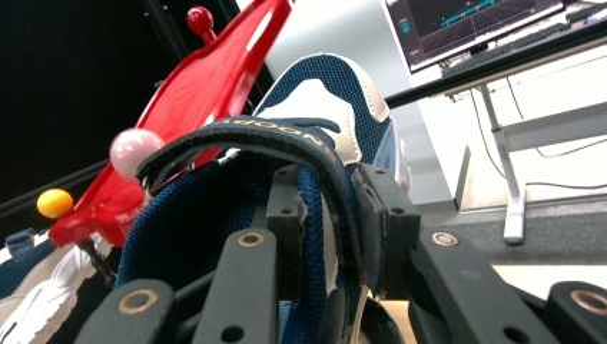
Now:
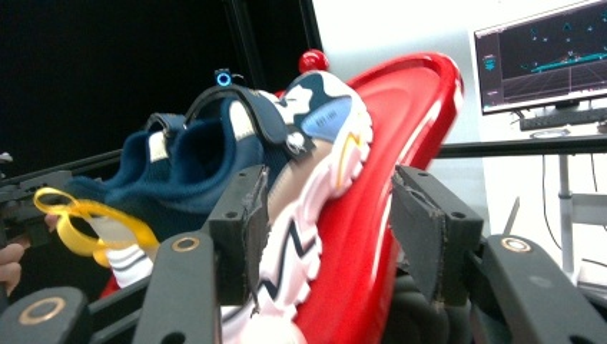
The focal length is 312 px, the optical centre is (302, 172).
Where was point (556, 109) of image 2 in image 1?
[471, 55]
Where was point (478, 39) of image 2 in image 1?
[390, 6]
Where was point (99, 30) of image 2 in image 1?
[25, 63]
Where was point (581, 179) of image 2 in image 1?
[507, 112]
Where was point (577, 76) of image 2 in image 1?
[478, 22]
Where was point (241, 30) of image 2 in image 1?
[171, 41]
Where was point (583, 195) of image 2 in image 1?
[511, 125]
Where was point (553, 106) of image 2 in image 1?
[468, 53]
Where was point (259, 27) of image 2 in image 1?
[189, 35]
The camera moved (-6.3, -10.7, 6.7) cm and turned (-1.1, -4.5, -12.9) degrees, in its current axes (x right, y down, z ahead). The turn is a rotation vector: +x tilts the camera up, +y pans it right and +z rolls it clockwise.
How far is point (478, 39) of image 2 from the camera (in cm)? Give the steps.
Match in image 1: (390, 6)
Lens distortion: small
Corrected for the turn = (390, 6) rotated by (1.1, 4.5, 12.9) degrees = (455, 21)
Disparity in x = 455 - 478 = -23 px
Pixels from centre = 455 - 302 = 153 px
Depth = (focal length * move right - pixels from centre * move ahead) / disparity = (312 * (-6.3) - 153 * 6.7) / (-23) = (-1965.6 - 1025.1) / (-23) = -2990.7 / (-23) = 130.0 cm
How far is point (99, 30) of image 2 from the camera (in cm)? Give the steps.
Match in image 1: (25, 63)
Lens distortion: small
Corrected for the turn = (25, 63) rotated by (1.1, 4.5, 12.9) degrees = (93, 9)
Disparity in y = 9 - 30 = -21 px
Pixels from centre = 9 - 172 = -163 px
Depth = (focal length * move down - pixels from centre * move ahead) / disparity = (312 * (-10.7) - (-163) * 6.7) / (-21) = (-3338.4 - (-1092.1)) / (-21) = -2246.3 / (-21) = 107.0 cm
